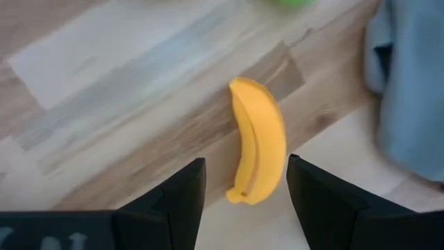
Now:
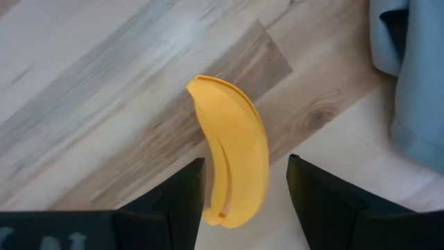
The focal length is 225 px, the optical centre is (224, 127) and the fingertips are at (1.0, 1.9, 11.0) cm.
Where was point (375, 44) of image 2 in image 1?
[367, 69]
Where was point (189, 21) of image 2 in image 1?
[230, 36]
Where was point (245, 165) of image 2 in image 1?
[271, 150]
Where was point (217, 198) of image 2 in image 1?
[241, 179]
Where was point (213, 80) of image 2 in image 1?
[249, 82]
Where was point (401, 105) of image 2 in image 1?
[385, 118]
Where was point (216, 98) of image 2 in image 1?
[253, 95]
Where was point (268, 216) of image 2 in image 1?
[276, 202]
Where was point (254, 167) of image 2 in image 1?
[277, 153]
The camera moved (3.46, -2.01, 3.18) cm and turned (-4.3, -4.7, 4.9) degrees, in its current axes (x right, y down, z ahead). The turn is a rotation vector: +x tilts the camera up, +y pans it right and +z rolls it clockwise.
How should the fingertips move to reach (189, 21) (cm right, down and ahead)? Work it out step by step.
Same point in image 1: (230, 36)
Lens distortion: small
Without the rotation = (230, 36) rotated by (4.3, 4.7, -4.9) degrees = (240, 14)
Shift in x = 240 - 189 = 51 px
Pixels from centre = 240 - 224 = 16 px
Depth = (focal length * move right - pixels from centre * move ahead) / shift = (225 * 3.46 - 16 * 3.18) / 51 = (778.5 - 50.88) / 51 = 727.62 / 51 = 14.3 cm
Right of the camera = (x - centre x) * depth / focal length = (189 - 224) * 14.3 / 225 = -2.2 cm
Down from the camera = (y - centre y) * depth / focal length = (21 - 127) * 14.3 / 225 = -6.7 cm
Offset = (right, down, depth) - fingertips = (-2.2, -6.7, 14.3) - (1.0, 1.9, 11.0) = (-3.2, -8.6, 3.3) cm
Is that point where the fingertips would close? no
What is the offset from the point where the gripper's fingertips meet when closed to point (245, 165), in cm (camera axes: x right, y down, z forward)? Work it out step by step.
Same point in image 1: (271, 150)
Lens distortion: small
Without the rotation = (271, 150) rotated by (4.3, 4.7, -4.9) degrees = (291, 128)
Shift in x = 291 - 245 = 46 px
Pixels from centre = 291 - 224 = 67 px
Depth = (focal length * move right - pixels from centre * move ahead) / shift = (225 * 3.46 - 67 * 3.18) / 46 = (778.5 - 213.06) / 46 = 565.44 / 46 = 12.3 cm
Right of the camera = (x - centre x) * depth / focal length = (245 - 224) * 12.3 / 225 = 1.1 cm
Down from the camera = (y - centre y) * depth / focal length = (165 - 127) * 12.3 / 225 = 2.1 cm
Offset = (right, down, depth) - fingertips = (1.1, 2.1, 12.3) - (1.0, 1.9, 11.0) = (0.1, 0.2, 1.3) cm
Is that point where the fingertips would close? maybe
